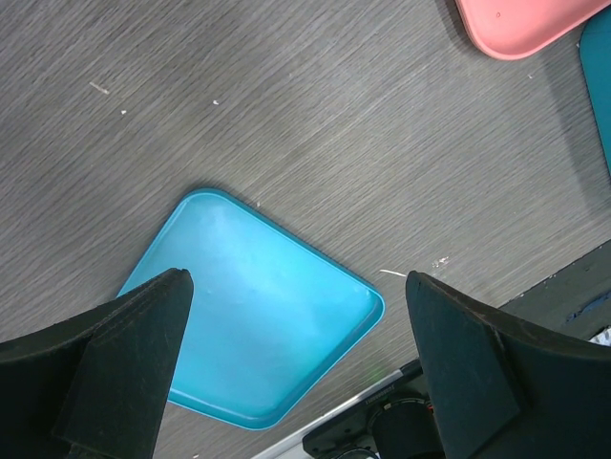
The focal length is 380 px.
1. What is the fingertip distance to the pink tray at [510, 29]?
approximately 21.2 cm
